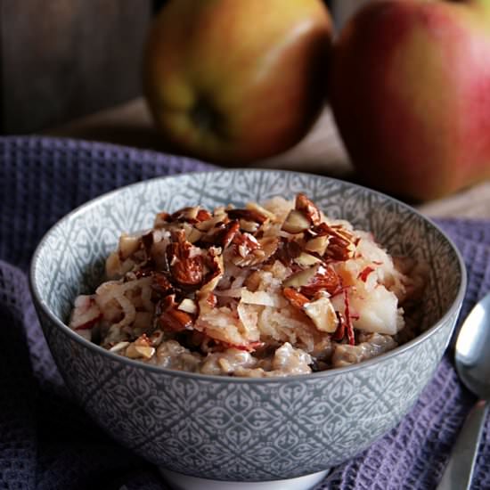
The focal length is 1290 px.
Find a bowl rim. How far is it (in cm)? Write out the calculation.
Location: (235, 378)
Edges: (28, 281), (463, 296)
Size in the image = √((463 - 28)² + (296 - 281)²) = 435 px
Real size ≈ 13.5 cm
Distance from the camera = focal length × real size / size in the image = 1290 × 13.5 / 435 = 40.0 cm
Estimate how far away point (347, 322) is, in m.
0.418
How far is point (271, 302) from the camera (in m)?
0.417
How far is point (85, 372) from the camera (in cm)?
40.1
